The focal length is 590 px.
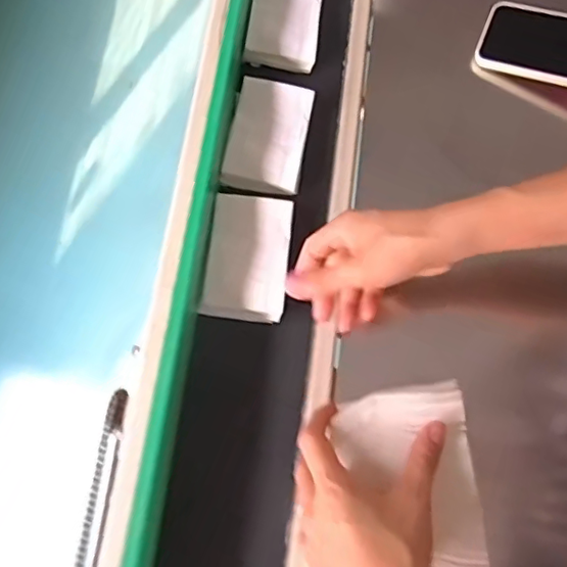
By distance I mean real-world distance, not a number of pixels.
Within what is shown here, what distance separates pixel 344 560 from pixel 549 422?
1.023 feet

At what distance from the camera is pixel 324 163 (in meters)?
0.58

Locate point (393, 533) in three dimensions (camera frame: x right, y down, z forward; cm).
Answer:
(6.8, 14.9, 35.8)

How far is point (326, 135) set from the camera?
58.3cm

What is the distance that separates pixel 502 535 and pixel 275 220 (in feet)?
1.44

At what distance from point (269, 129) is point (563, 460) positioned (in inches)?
16.31

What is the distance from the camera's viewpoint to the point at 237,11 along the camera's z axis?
566 millimetres

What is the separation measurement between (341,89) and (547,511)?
46.4 cm

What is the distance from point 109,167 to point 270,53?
109.6 centimetres

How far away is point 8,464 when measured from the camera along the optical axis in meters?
2.10

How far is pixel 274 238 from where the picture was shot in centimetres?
52.3

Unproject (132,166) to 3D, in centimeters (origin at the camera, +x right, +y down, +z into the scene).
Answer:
(-39.9, -31.8, 160.6)

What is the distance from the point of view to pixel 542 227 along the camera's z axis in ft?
1.33

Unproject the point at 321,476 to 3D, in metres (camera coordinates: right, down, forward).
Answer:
(0.026, 0.125, 0.392)

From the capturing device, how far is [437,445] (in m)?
0.41

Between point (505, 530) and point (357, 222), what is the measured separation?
426 millimetres

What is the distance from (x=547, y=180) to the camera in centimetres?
39.2

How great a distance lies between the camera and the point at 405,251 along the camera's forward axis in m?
0.42
